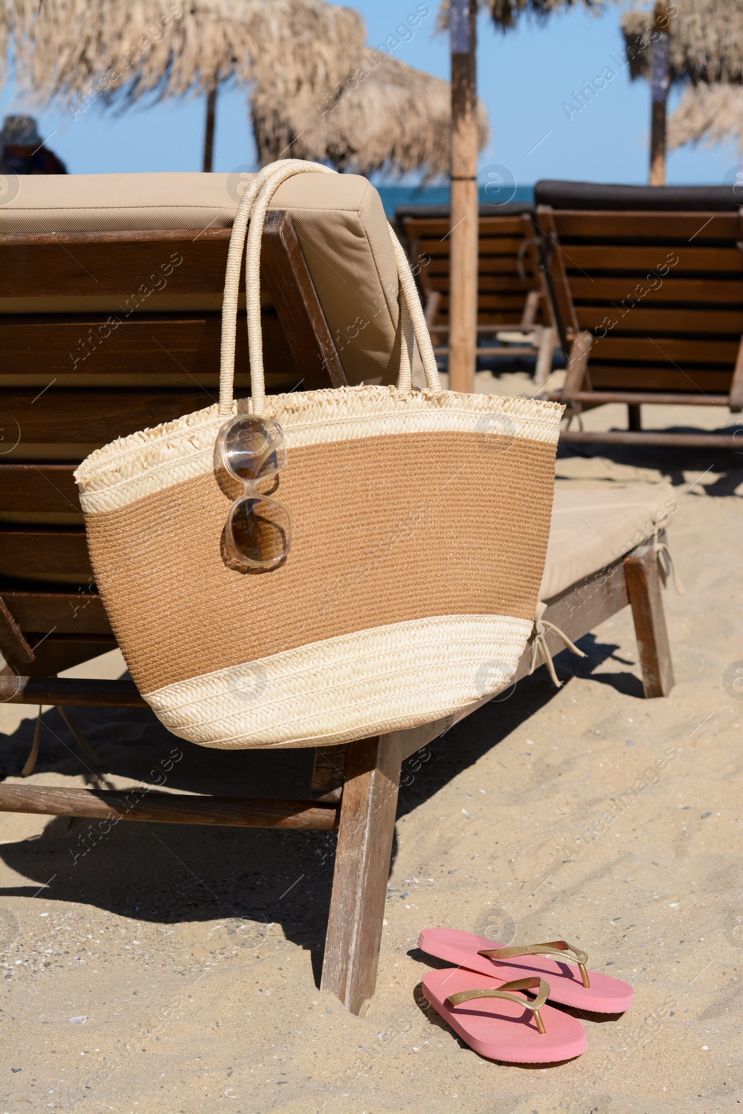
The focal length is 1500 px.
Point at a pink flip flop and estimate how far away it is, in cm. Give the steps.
Pixel: (543, 966)
Edge pixels: (420, 935), (629, 997)
Size in pixels = √((629 - 420)² + (997 - 935)²) = 218 px
Real size ≈ 23.6 cm
Depth = focal length × real size / size in pixels = 1500 × 23.6 / 218 = 162.4 cm
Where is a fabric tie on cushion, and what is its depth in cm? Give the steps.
Pixel: (543, 645)
Edge pixels: (538, 602), (558, 688)
Size in pixels = √((558 - 538)² + (688 - 602)²) = 88 px
Real size ≈ 11.5 cm
Depth = focal length × real size / size in pixels = 1500 × 11.5 / 88 = 196.0 cm
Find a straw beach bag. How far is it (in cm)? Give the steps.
Pixel: (321, 539)
Edge pixels: (112, 615), (553, 459)
Size in pixels = √((553 - 112)² + (615 - 459)²) = 468 px
Real size ≈ 45.5 cm
Depth = focal length × real size / size in pixels = 1500 × 45.5 / 468 = 145.8 cm
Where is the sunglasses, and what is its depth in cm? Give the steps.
Pixel: (253, 508)
Edge pixels: (249, 415), (261, 567)
Size in pixels = √((261 - 249)² + (567 - 415)²) = 152 px
Real size ≈ 14.6 cm
Depth = focal length × real size / size in pixels = 1500 × 14.6 / 152 = 144.1 cm
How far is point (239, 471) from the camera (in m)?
1.426
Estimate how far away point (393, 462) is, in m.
1.496
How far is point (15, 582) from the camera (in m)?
1.865
